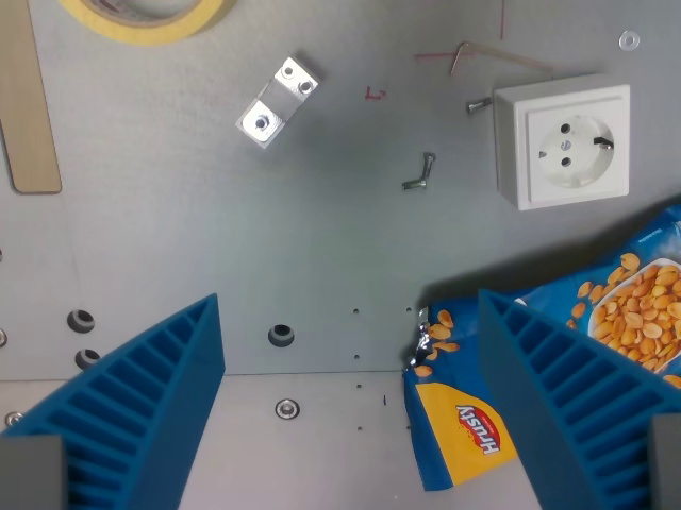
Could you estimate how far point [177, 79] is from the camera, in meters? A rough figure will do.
0.37
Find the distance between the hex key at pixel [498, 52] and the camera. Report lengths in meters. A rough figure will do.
0.37
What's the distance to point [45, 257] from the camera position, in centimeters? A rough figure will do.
42
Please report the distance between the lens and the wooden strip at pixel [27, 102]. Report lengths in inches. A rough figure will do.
15
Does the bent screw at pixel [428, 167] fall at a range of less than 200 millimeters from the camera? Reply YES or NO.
NO
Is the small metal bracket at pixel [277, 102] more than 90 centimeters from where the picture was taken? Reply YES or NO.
NO
